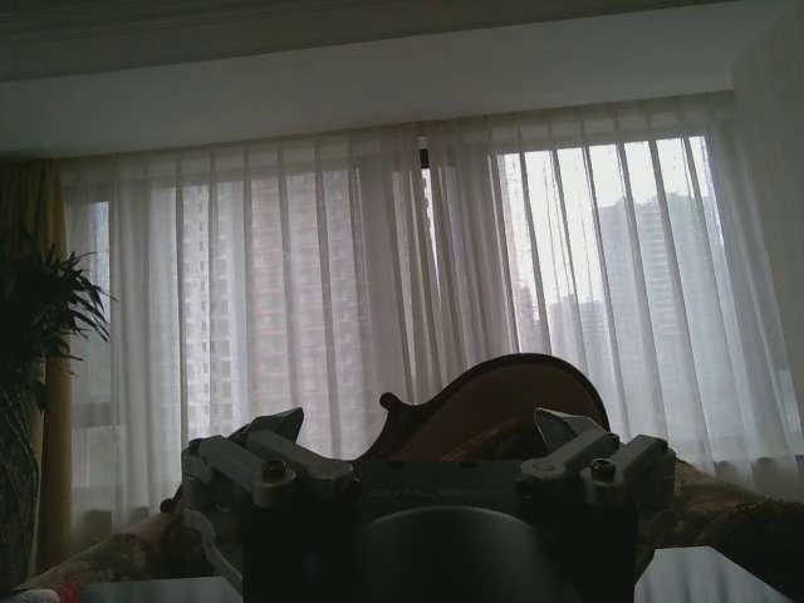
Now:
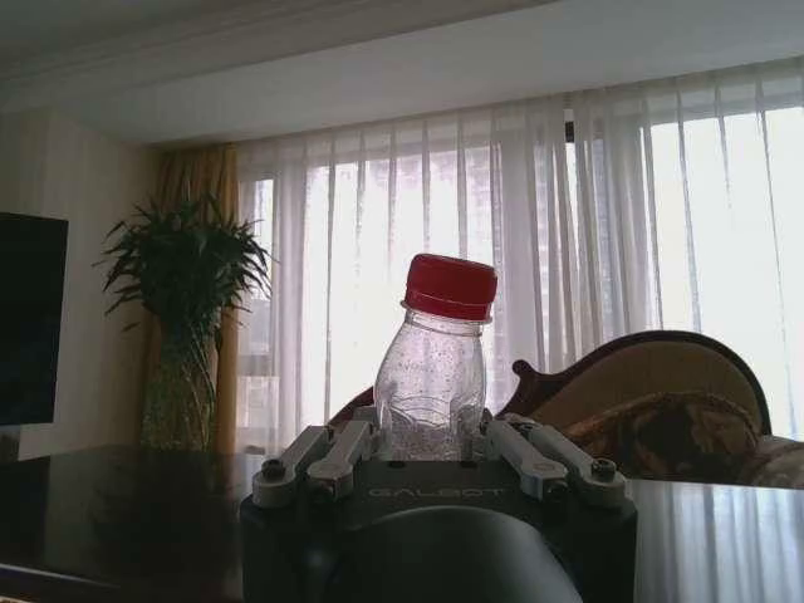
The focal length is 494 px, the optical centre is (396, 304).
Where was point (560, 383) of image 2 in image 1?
[427, 413]
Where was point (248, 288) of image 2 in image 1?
[80, 332]
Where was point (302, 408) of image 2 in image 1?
[155, 461]
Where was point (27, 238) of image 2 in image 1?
out of view
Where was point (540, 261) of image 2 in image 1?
[403, 291]
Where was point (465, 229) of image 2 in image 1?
[326, 257]
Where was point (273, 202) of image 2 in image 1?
[109, 229]
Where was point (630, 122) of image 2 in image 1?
[478, 151]
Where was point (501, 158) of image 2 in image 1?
[360, 184]
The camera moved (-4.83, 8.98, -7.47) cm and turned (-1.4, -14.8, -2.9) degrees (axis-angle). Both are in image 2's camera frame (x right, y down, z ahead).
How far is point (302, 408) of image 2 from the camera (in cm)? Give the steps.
Same point in image 1: (155, 461)
Lens distortion: small
Without the rotation = (155, 461) rotated by (1.4, 14.8, 2.9) degrees = (293, 427)
Disparity in y = 427 − 408 = 19 px
Pixels from centre = 427 − 304 = 123 px
Depth = (focal length × move down − pixels from centre × move ahead) ÷ disparity = (494 × 8.98 − 123 × (-7.47)) ÷ 19 = (4436.12 − (-918.81)) ÷ 19 = 5354.93 ÷ 19 = 281.8 cm
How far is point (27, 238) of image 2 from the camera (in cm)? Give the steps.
Same point in image 1: out of view, so can't triangulate
Estimated depth ≈ 215.6 cm
